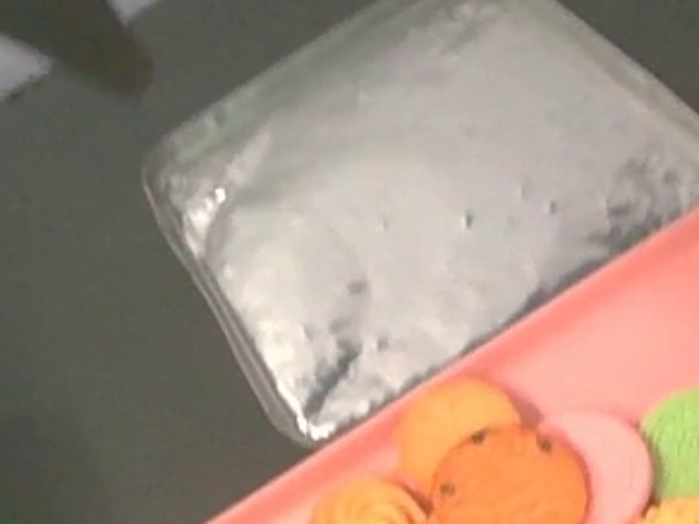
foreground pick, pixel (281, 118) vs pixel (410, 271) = pixel (410, 271)
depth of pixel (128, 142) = 499 mm
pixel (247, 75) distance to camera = 500 mm
